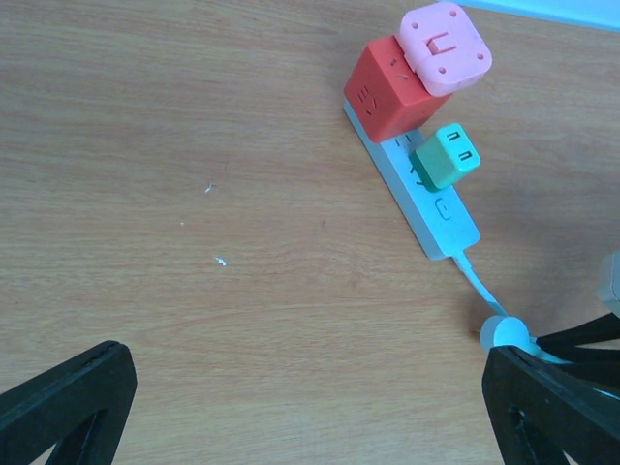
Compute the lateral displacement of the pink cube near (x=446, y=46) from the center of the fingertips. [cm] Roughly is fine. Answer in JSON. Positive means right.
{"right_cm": 10}
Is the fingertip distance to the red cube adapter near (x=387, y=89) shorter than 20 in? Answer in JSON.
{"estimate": true}
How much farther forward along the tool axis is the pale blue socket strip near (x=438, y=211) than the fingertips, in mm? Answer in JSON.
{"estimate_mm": 230}
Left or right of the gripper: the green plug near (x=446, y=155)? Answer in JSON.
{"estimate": "right"}
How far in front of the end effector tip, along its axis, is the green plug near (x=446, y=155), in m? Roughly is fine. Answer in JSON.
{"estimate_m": 0.22}
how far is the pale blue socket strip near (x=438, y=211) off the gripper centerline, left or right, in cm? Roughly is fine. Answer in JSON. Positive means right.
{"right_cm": 11}
